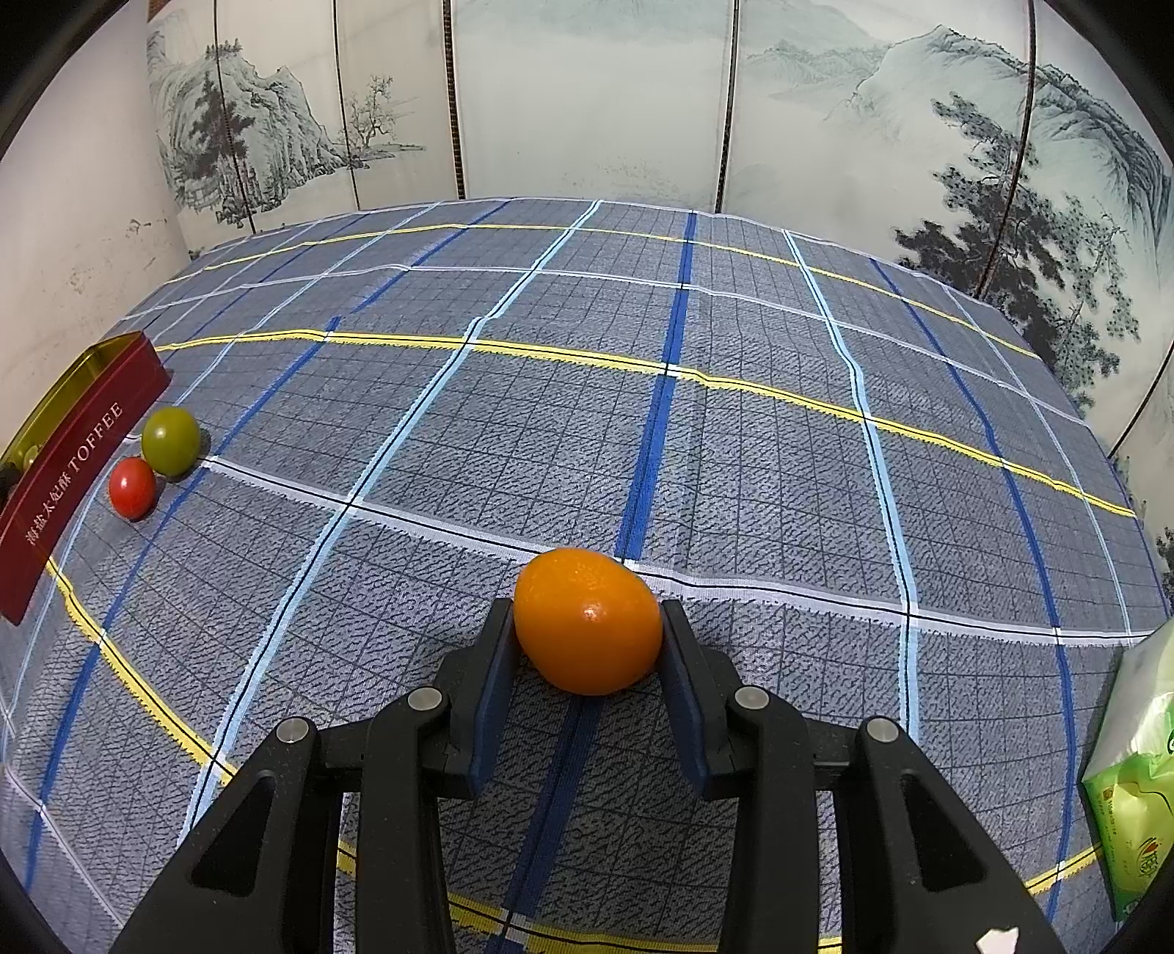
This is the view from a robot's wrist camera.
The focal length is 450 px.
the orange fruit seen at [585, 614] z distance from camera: 9.7 centimeters.
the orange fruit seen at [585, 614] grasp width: 3.4 centimeters.
